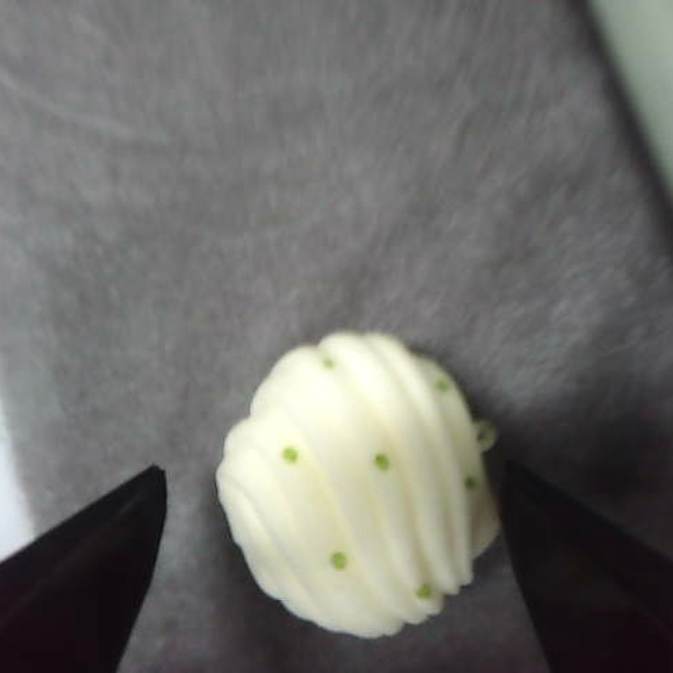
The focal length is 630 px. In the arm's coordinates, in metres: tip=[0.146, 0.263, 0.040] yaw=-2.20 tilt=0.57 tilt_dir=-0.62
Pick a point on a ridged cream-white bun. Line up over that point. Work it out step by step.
Ridged cream-white bun: pixel (356, 477)
Where the gripper would land: (338, 486)
Gap right in the picture ≈ 0.002 m
Gap up in the picture ≈ 0.002 m
Picture right, in the arm's axes = (cos(yaw), sin(yaw)) = (cos(-2.20), sin(-2.20)) = (-0.589, -0.808)
Picture up, in the arm's axes = (-sin(yaw), cos(yaw)) = (0.808, -0.589)
Move = gap right × picture right + gap up × picture up = 0.002 × (-0.589, -0.808) + 0.002 × (0.808, -0.589) = (0.000, -0.003) m
Goal = tip + move = (0.146, 0.263) + (0.000, -0.003) = (0.146, 0.260) m
Length of the move = √(0.000² + (-0.003)²) = 0.003 m
Lined up to begin with (within 0.02 m)? 0.003 < 0.02, so yes
